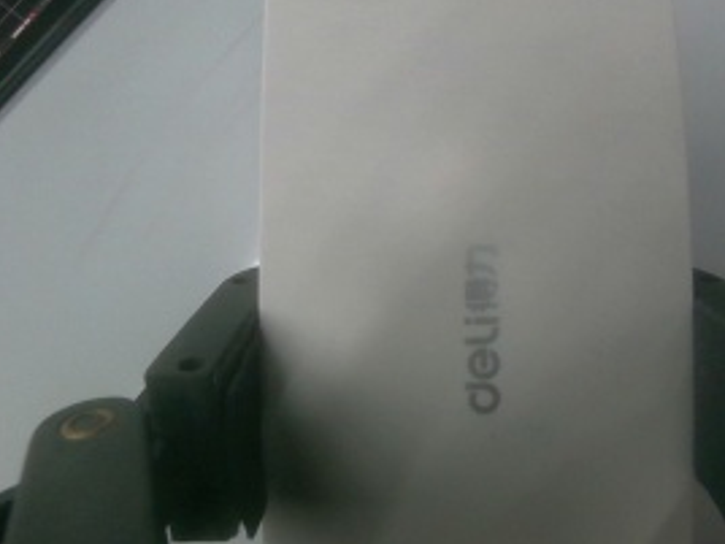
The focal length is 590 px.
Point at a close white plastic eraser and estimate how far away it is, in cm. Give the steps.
Pixel: (477, 253)
Endpoints: (263, 265), (688, 265)
Size in pixels = 688 - 263 = 425 px
True size ≈ 6.2 cm
Distance = focal length × true size / size in pixels = 590 × 6.2 / 425 = 8.6 cm
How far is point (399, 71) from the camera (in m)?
0.088
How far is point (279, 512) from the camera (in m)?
0.083
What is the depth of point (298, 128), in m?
0.087
